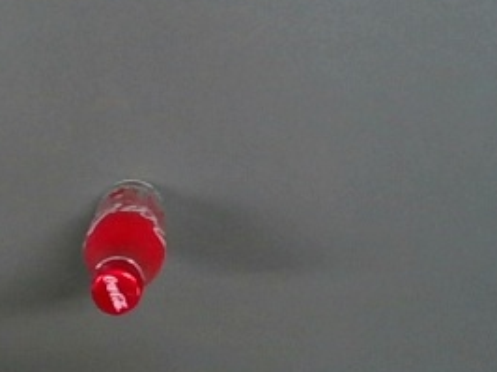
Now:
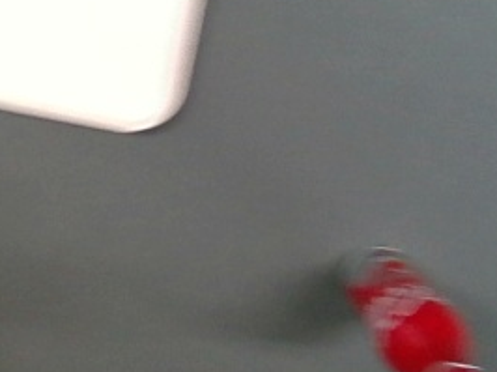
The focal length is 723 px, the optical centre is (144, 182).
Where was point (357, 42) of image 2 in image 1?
[20, 7]
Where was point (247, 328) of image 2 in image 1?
[36, 296]
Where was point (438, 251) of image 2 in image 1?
[172, 167]
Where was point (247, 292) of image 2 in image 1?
[22, 264]
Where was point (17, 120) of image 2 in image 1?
out of view
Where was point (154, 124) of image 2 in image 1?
out of view
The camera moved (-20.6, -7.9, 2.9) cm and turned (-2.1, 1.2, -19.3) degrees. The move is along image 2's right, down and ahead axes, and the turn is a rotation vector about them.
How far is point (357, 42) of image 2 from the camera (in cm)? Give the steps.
Same point in image 1: (20, 7)
Lens distortion: small
With the camera's turn undone = (20, 7) rotated by (2.1, -1.2, 19.3) degrees = (74, -56)
Disparity in x = 74 - 357 = -283 px
Pixels from centre = 74 - 144 = -70 px
Depth = (focal length × move right - pixels from centre × move ahead) / disparity = (723 × (-20.6) - (-70) × 2.9) / (-283) = (-14893.8 - (-203)) / (-283) = -14690.8 / (-283) = 51.9 cm
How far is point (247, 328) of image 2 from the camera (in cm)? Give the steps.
Same point in image 1: (36, 296)
Lens distortion: small
With the camera's turn undone = (36, 296) rotated by (2.1, -1.2, 19.3) degrees = (-6, 225)
Disparity in x = -6 - 247 = -253 px
Pixels from centre = -6 - 144 = -150 px
Depth = (focal length × move right - pixels from centre × move ahead) / disparity = (723 × (-20.6) - (-150) × 2.9) / (-253) = (-14893.8 - (-435)) / (-253) = -14458.8 / (-253) = 57.1 cm
